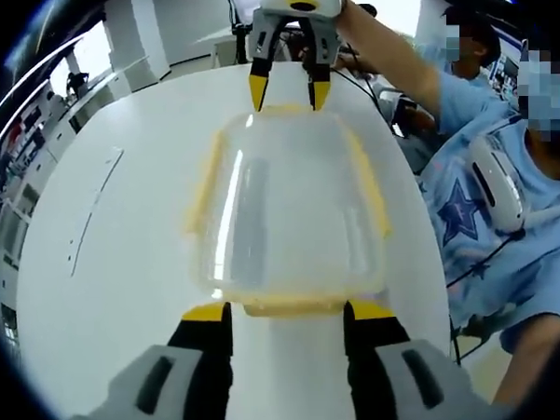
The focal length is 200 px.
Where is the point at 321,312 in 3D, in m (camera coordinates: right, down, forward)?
(0.040, 0.100, 0.170)

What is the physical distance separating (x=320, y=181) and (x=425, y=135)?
24.76 inches

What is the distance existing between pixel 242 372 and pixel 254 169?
24.7cm

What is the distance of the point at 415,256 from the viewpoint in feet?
0.632

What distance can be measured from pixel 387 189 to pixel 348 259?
0.398 feet

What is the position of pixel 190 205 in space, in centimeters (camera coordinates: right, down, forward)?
(-11.8, -0.6, 24.0)

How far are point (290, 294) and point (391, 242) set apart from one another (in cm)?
13.3

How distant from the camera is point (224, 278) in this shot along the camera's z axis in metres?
0.191

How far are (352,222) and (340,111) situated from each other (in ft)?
0.831

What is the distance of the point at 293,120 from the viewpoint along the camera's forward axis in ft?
1.078

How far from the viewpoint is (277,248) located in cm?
20.7

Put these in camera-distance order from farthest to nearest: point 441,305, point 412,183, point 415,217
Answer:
point 412,183 → point 415,217 → point 441,305

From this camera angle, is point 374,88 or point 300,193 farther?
point 374,88

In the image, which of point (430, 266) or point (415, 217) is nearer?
point (430, 266)

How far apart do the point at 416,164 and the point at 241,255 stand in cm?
75.2

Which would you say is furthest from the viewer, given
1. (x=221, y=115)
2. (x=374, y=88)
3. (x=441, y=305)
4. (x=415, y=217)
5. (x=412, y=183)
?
(x=374, y=88)

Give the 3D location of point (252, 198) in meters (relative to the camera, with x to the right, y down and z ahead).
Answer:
(-0.033, -0.014, 0.242)

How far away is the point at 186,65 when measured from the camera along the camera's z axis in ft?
10.015

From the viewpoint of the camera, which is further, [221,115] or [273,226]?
[221,115]

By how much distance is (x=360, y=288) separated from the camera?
18.0cm

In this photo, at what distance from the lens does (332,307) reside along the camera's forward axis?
6.75 inches

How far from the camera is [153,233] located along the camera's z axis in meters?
0.220

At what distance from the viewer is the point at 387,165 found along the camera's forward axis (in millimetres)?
269
